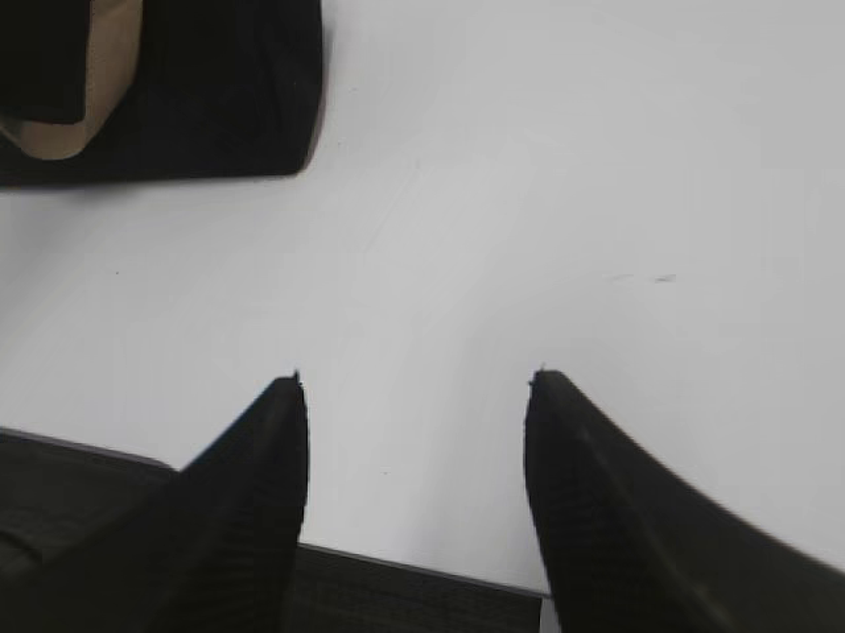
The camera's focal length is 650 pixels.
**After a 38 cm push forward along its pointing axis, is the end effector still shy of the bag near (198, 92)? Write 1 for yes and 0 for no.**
0

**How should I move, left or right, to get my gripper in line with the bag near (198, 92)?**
Left

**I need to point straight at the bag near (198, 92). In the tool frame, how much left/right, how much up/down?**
Left 11.4 cm; up 2.6 cm

